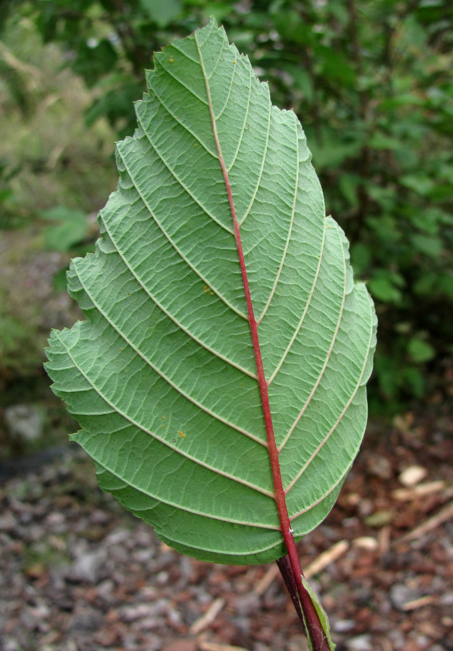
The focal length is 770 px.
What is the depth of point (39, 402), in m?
0.571
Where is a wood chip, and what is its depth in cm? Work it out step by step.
Position in the image: (310, 567)
Edge pixels: (254, 590), (348, 547)
Size in pixels = √((348 - 254)² + (590 - 547)²) = 103 px
Physical size ≈ 5.9 cm
Depth = focal length × physical size / size in pixels = 770 × 5.9 / 103 = 44.1 cm
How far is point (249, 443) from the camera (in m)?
0.194
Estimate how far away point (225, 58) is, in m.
0.190
